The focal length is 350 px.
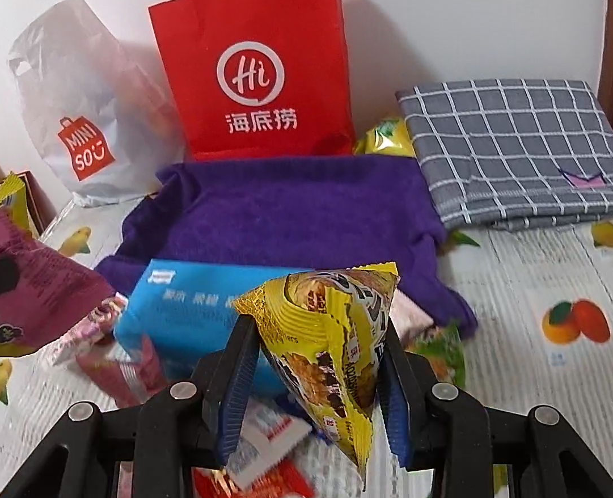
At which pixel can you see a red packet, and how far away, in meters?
(251, 491), 0.180 meters

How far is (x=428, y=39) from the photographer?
428mm

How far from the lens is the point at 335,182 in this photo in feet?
1.445

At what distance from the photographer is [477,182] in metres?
0.357

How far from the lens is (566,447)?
4.9 cm

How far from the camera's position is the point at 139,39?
457 mm

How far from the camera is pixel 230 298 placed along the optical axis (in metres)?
0.255

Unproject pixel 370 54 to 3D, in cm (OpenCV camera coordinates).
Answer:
(9.5, -28.9, 45.8)

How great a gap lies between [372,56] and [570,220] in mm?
360

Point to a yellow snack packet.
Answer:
(336, 344)

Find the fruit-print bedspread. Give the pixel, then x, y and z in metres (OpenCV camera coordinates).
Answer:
(586, 304), at (0.273, 0.058, 0.259)

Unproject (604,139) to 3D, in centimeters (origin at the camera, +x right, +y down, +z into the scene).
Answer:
(44.9, -16.0, 36.5)

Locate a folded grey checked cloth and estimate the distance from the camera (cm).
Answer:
[518, 145], 38.7 cm

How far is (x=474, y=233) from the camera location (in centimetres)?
35.0

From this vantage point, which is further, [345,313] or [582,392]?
[582,392]

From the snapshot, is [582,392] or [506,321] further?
[506,321]

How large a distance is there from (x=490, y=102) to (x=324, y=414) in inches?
18.77

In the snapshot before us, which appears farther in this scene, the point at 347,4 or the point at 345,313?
the point at 347,4

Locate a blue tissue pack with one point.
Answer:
(189, 304)

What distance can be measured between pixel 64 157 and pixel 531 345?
2.128 feet

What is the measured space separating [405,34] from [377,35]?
41 mm

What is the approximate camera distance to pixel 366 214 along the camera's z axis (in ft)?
1.287
